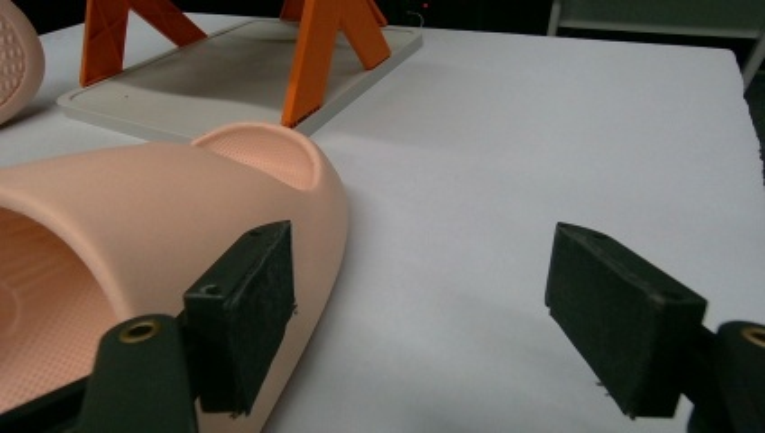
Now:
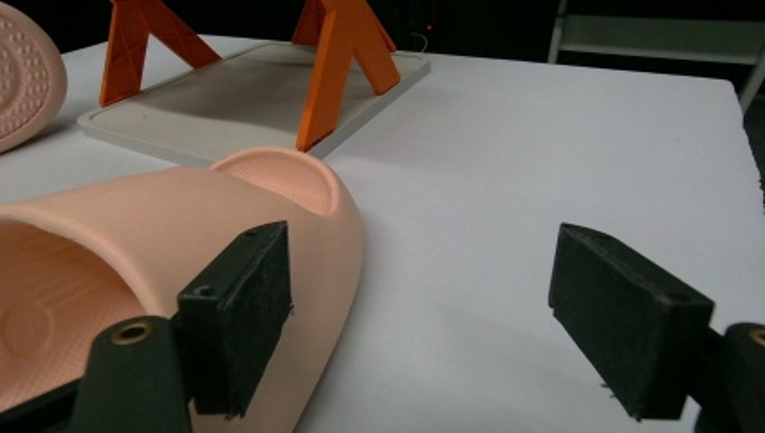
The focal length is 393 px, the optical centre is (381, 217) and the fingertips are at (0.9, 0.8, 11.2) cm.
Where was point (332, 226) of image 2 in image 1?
[315, 202]
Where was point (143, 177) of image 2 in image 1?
[108, 151]
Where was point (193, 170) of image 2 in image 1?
[169, 145]
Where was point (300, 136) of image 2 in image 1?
[285, 112]
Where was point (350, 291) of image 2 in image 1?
[335, 267]
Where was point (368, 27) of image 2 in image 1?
[357, 1]
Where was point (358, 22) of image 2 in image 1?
out of view
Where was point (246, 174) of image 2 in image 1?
[227, 150]
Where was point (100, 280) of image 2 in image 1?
[67, 261]
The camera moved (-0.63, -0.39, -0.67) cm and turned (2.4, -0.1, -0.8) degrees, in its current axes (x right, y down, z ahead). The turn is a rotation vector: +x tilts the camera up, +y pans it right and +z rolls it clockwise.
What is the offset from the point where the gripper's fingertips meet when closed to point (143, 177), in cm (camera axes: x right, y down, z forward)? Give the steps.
Same point in image 1: (108, 151)
Lens distortion: small
Without the rotation = (108, 151) rotated by (-2.4, 0.1, 0.8) degrees = (112, 164)
Shift in x = 112 - 143 = -31 px
Pixels from centre = 112 - 381 = -269 px
Depth = (focal length * move right - pixels from centre * move ahead) / shift = (393 * (-0.63) - (-269) * (-0.67)) / (-31) = (-247.59 - 180.23) / (-31) = -427.82 / (-31) = 13.8 cm
Right of the camera = (x - centre x) * depth / focal length = (143 - 381) * 13.8 / 393 = -8.4 cm
Down from the camera = (y - centre y) * depth / focal length = (177 - 217) * 13.8 / 393 = -1.4 cm
From the fingertips = (right, down, depth) - fingertips = (-8.4, -1.4, 13.8) - (0.9, 0.8, 11.2) = (-9.3, -2.2, 2.6) cm
Between the fingers? no
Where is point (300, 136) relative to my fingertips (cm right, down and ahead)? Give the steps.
Same point in image 1: (285, 112)
Lens distortion: small
Without the rotation = (285, 112) rotated by (-2.4, 0.1, 0.8) degrees = (288, 128)
Shift in x = 288 - 300 = -12 px
Pixels from centre = 288 - 381 = -93 px
Depth = (focal length * move right - pixels from centre * move ahead) / shift = (393 * (-0.63) - (-93) * (-0.67)) / (-12) = (-247.59 - 62.31) / (-12) = -309.9 / (-12) = 25.8 cm
Right of the camera = (x - centre x) * depth / focal length = (300 - 381) * 25.8 / 393 = -5.3 cm
Down from the camera = (y - centre y) * depth / focal length = (136 - 217) * 25.8 / 393 = -5.3 cm
From the fingertips = (right, down, depth) - fingertips = (-5.3, -5.3, 25.8) - (0.9, 0.8, 11.2) = (-6.2, -6.1, 14.6) cm
Between the fingers? no
